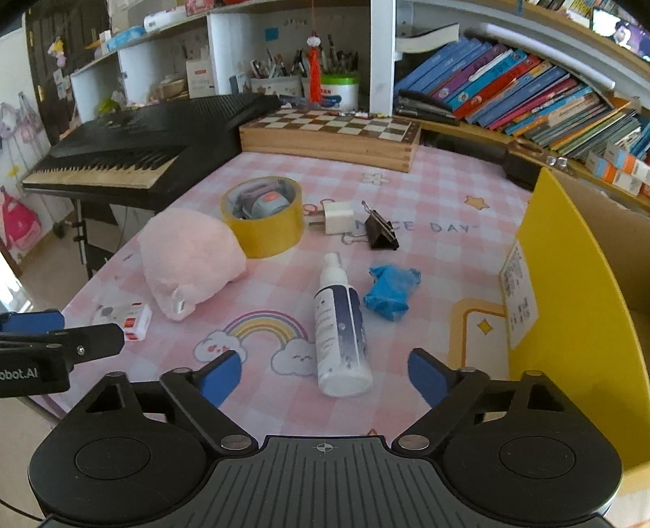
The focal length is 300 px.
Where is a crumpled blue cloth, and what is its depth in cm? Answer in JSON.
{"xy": [391, 293], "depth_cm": 21.7}
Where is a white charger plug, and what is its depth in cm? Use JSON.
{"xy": [336, 217], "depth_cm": 28.8}
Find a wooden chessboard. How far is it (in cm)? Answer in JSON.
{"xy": [329, 135], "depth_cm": 40.7}
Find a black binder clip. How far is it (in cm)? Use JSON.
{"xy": [380, 232], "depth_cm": 28.0}
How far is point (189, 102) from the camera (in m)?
0.589
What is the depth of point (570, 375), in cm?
11.0
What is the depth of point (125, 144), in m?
0.512
